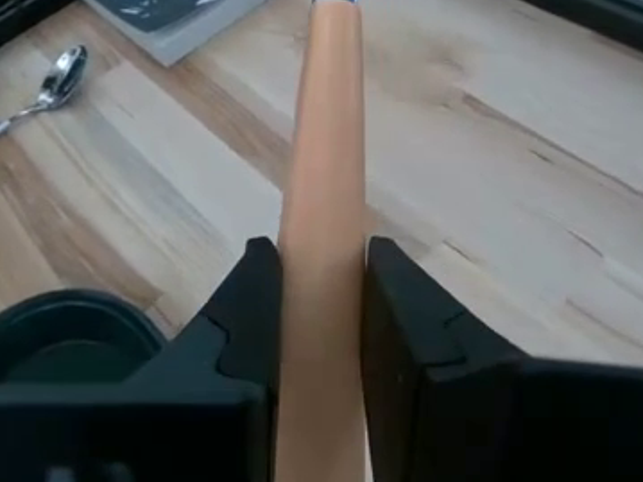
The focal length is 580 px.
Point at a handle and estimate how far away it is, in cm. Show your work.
Position in the image: (321, 219)
Edge pixels: (278, 243), (364, 244)
Apparent size = √((364 − 278)² + (244 − 243)²) = 86 px
Real size ≈ 1.6 cm
Distance from the camera = focal length × real size / apparent size = 580 × 1.6 / 86 = 10.8 cm
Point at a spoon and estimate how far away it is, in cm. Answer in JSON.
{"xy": [63, 77], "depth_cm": 44.2}
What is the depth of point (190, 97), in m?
0.421
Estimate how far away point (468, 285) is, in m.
0.298
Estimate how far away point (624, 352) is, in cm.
26.5
